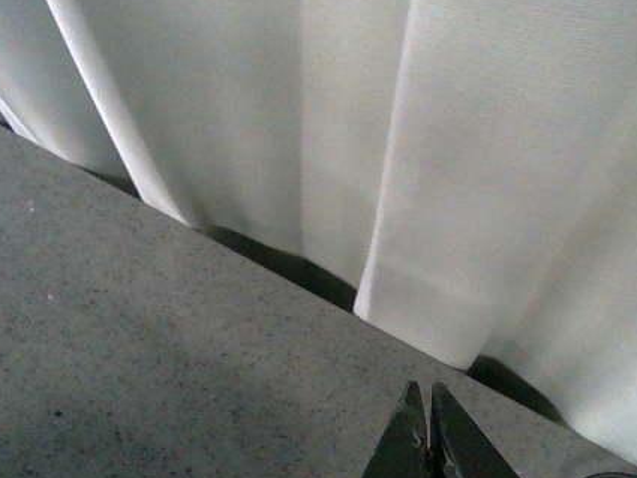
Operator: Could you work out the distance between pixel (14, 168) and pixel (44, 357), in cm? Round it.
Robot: around 17 centimetres
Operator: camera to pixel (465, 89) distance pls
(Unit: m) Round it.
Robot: around 0.22 metres
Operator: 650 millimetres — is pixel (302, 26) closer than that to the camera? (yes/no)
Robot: yes
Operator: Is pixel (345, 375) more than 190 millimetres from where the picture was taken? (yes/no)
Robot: yes
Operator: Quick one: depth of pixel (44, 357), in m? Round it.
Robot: around 0.41 metres
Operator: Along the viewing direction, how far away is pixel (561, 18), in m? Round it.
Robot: around 0.18 metres
